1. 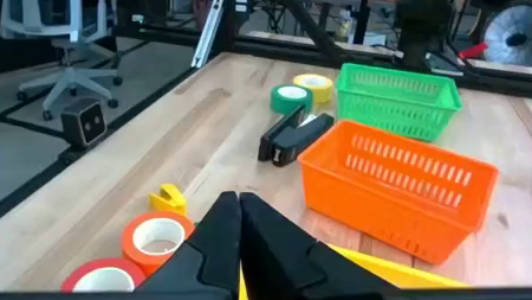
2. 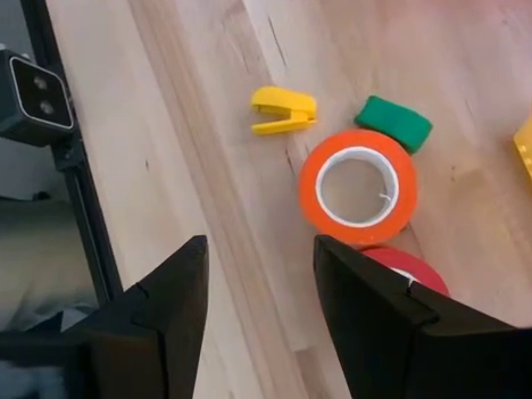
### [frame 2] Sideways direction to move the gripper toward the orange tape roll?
Right

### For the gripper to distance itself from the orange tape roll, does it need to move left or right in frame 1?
Right

